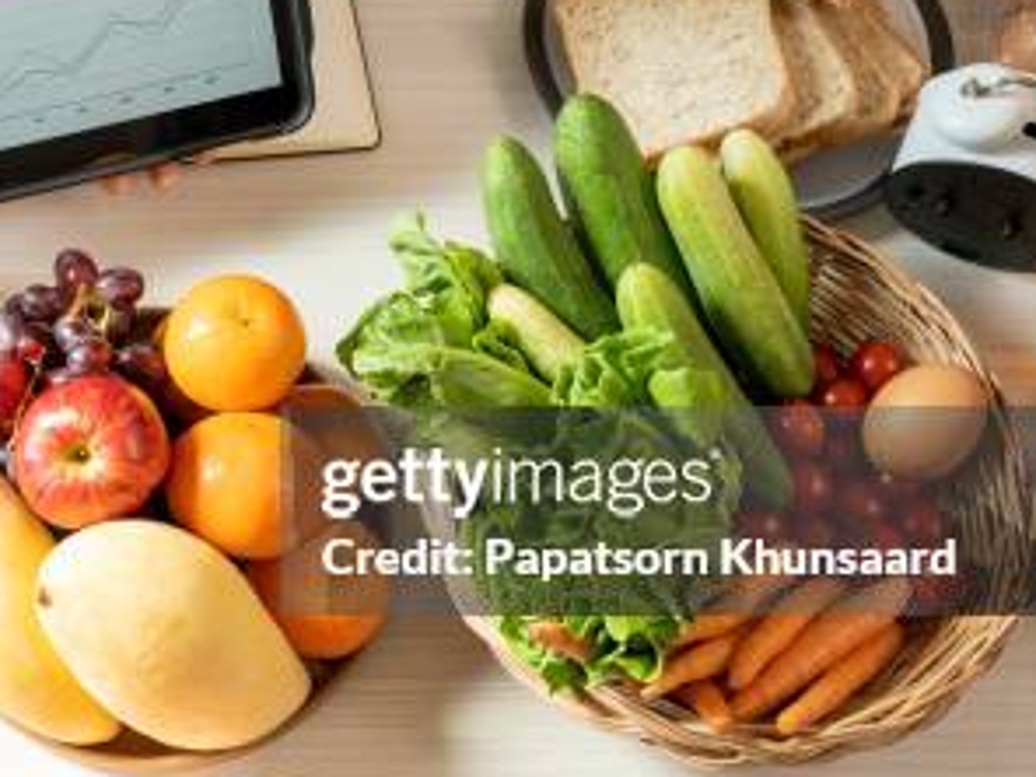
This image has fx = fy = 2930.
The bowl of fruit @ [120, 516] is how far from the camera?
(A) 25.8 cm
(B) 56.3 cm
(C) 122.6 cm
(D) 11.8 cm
C
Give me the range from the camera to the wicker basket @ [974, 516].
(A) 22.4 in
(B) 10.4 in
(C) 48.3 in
C
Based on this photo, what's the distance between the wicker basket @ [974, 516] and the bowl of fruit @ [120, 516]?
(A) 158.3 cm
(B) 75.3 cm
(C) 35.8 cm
C
